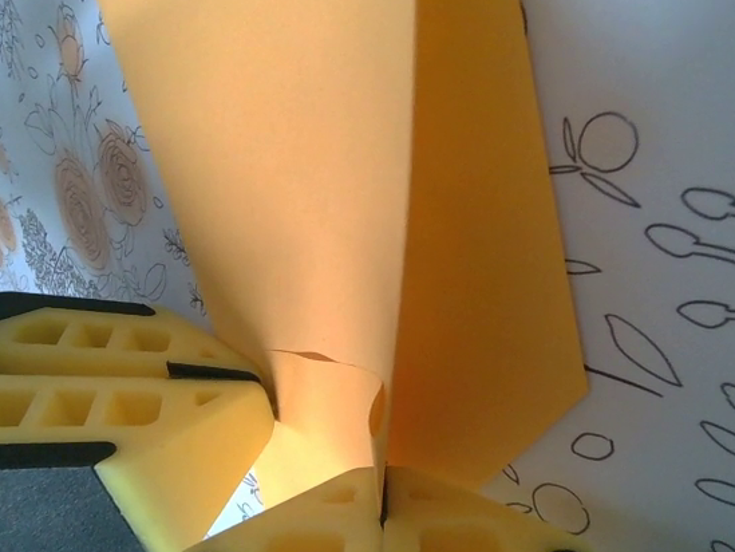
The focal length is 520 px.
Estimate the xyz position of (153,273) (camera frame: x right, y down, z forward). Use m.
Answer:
(-0.063, -0.001, 0.155)

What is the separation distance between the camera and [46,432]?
9.6 cm

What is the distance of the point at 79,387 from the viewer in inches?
4.23

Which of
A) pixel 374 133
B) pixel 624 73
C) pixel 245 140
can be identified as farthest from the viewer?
pixel 245 140

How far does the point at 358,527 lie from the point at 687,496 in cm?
4.3

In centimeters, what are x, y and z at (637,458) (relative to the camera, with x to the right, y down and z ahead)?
(3.6, 2.5, 6.9)

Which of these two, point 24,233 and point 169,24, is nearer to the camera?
point 169,24

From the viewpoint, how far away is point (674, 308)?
61 millimetres

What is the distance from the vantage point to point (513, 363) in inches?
2.97

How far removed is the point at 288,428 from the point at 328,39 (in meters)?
0.085

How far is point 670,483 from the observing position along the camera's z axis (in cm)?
6.6

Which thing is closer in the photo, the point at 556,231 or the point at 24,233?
the point at 556,231

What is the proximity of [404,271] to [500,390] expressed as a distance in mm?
23

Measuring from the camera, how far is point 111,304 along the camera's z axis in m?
0.136

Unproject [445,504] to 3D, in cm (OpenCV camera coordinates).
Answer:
(1.1, 3.3, 7.4)

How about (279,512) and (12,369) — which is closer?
(279,512)

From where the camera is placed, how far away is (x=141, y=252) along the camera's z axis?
0.157m

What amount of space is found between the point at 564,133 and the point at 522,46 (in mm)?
12

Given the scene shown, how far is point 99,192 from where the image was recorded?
0.541 feet

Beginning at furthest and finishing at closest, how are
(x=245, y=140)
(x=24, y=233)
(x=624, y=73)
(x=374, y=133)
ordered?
1. (x=24, y=233)
2. (x=245, y=140)
3. (x=374, y=133)
4. (x=624, y=73)

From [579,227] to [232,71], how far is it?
0.231ft

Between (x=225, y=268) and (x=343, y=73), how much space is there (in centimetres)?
5.9

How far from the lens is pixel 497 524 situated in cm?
6.9
